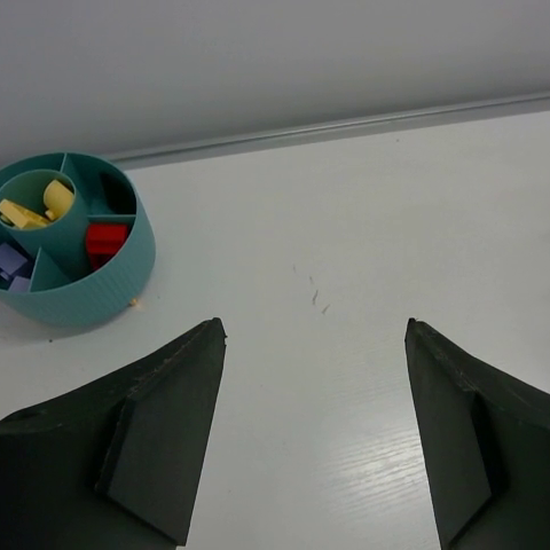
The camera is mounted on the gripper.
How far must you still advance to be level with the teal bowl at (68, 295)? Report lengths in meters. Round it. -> around 0.14 m
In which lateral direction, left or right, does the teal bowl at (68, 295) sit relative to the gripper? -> left
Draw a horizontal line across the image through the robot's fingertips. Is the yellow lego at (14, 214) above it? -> yes
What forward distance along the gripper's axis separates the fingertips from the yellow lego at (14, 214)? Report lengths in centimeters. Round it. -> around 19 cm
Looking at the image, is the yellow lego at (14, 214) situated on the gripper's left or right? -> left
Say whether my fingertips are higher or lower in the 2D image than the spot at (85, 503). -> higher
